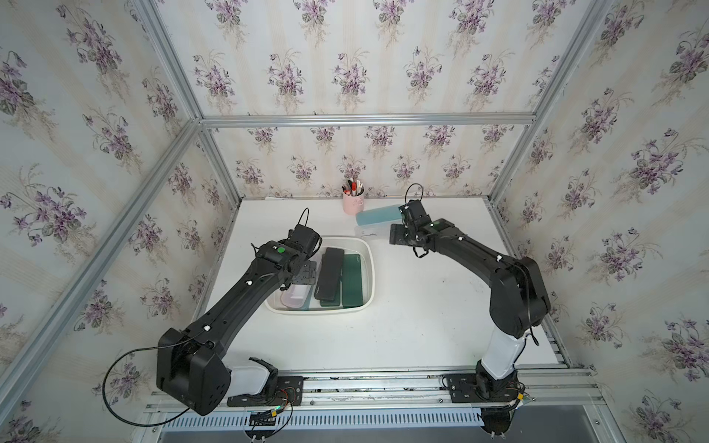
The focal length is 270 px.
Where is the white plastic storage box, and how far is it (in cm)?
(345, 270), 97.4 cm
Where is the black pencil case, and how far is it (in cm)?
(329, 275), 92.8 cm
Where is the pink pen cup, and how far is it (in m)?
(352, 205), 1.116 m
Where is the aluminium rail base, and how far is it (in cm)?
(334, 400), 73.4 cm
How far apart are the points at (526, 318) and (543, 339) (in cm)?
48.7
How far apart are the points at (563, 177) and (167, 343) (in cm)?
110.7
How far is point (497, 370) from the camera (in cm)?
62.1
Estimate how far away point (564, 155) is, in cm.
87.0
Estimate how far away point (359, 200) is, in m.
1.096
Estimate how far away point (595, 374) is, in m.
0.769
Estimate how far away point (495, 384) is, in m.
0.638
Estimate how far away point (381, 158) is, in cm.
112.6
